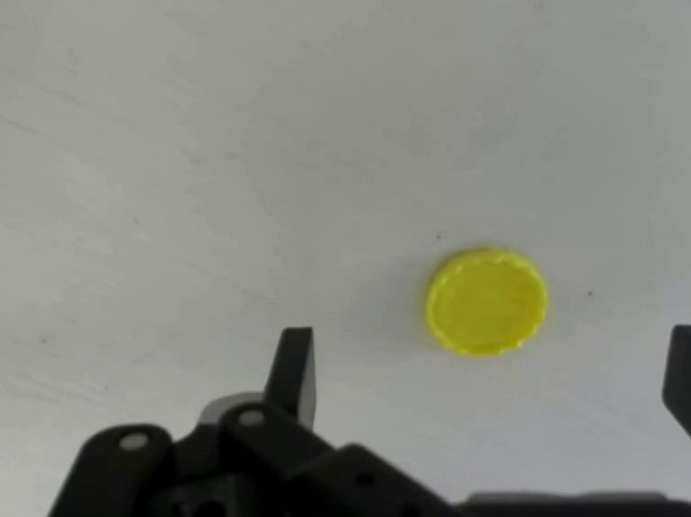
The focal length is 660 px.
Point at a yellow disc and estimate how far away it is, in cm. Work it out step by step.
Pixel: (489, 292)
Endpoints: (426, 302), (546, 302)
Size in pixels = 546 - 426 = 120 px
Physical size ≈ 3.2 cm
Depth = focal length · physical size / size in pixels = 660 · 3.2 / 120 = 17.6 cm
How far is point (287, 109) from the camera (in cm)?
14.6
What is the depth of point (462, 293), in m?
0.171
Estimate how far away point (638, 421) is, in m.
0.202
